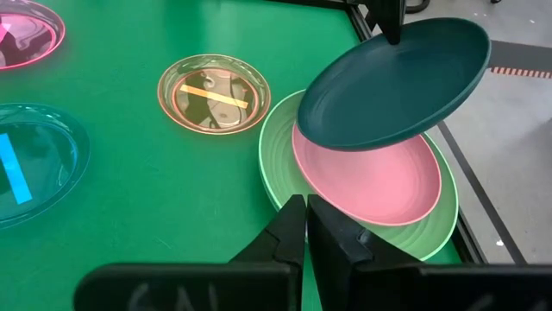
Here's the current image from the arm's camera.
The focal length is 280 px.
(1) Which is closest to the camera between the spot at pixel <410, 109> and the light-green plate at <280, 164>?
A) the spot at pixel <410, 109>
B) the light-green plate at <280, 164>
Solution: A
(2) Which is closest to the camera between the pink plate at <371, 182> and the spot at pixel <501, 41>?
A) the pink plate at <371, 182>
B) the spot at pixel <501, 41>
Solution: A
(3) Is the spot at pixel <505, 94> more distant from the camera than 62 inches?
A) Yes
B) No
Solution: A
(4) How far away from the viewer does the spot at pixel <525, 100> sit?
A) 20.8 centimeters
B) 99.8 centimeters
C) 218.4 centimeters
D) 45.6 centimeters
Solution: C
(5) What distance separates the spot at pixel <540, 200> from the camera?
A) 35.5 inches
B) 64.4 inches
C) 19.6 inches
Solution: B
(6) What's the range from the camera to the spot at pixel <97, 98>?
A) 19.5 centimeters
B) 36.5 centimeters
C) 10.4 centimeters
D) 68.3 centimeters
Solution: B
